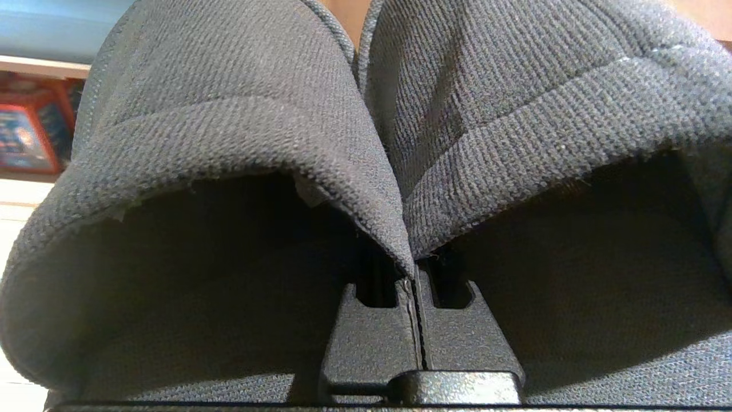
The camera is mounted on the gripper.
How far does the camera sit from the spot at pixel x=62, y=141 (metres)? The depth is 0.942 metres.
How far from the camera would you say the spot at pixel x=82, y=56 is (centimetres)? It's 67.5 centimetres away.
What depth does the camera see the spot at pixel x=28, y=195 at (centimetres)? Estimated at 89.7 centimetres.
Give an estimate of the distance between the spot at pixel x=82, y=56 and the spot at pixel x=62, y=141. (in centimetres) Looks like 38.8 centimetres.
